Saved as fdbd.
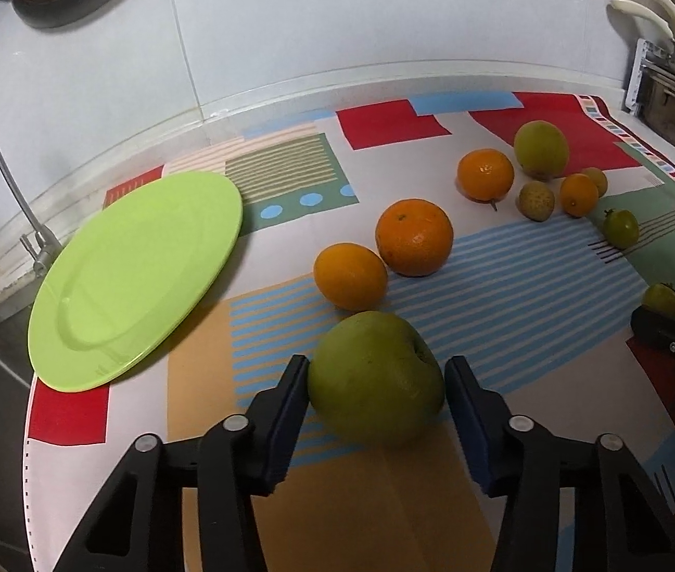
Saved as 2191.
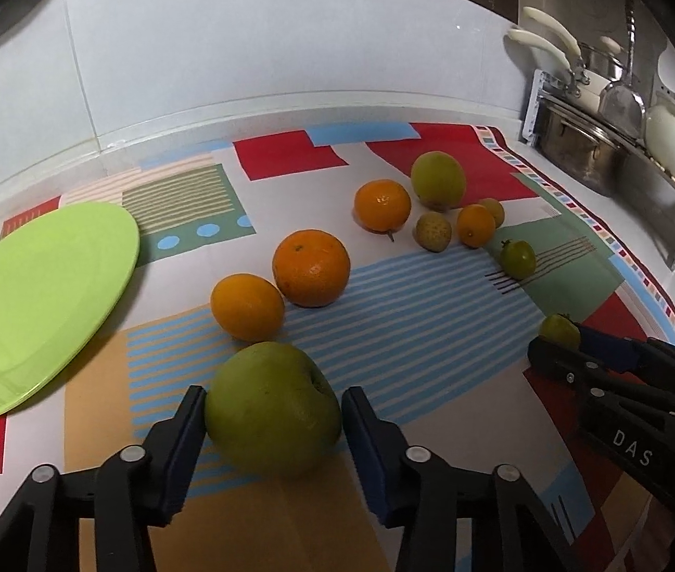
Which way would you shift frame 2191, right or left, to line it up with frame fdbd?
right
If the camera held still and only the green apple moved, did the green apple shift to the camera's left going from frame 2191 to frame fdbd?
no
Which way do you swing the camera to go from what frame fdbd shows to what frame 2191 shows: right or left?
right
